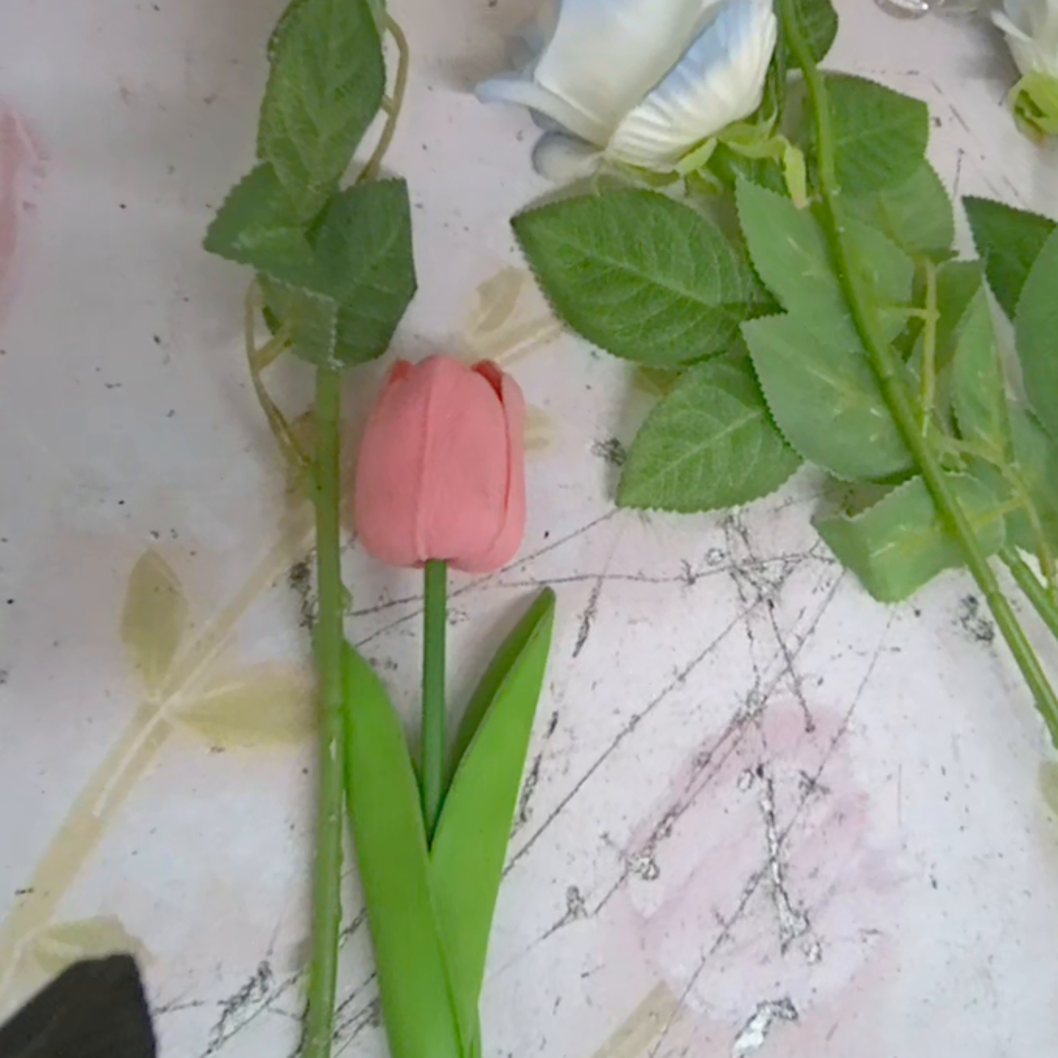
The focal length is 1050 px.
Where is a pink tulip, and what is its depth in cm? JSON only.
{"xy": [442, 467], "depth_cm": 21.2}
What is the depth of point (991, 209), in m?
0.32
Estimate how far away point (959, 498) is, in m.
0.27
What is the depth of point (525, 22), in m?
0.26
